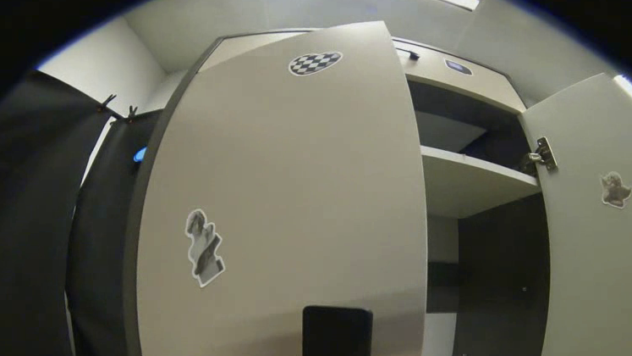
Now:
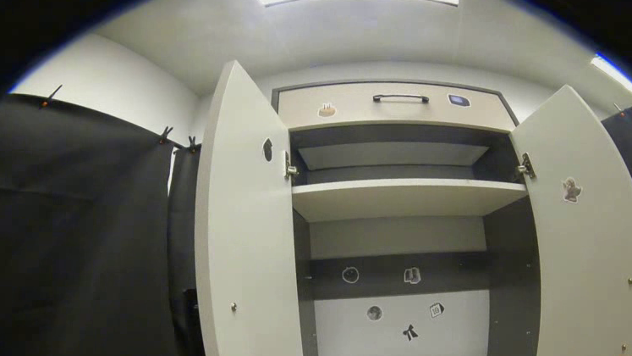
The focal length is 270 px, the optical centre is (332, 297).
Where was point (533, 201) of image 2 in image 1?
[548, 201]
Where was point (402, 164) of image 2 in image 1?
hidden
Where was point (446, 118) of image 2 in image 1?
[443, 79]
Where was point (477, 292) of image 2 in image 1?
[442, 316]
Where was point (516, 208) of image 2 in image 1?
[509, 211]
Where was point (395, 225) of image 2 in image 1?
hidden
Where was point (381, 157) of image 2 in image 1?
hidden
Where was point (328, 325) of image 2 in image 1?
hidden
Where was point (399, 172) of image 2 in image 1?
hidden
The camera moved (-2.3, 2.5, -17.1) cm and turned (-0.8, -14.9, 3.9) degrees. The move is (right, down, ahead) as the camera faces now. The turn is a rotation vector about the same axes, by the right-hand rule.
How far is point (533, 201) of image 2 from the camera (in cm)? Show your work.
In image 1: (548, 201)
Lens distortion: too large to triangulate
Depth ≈ 33.4 cm
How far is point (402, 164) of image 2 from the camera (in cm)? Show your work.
In image 1: hidden, so can't triangulate
Depth ≈ 58.5 cm
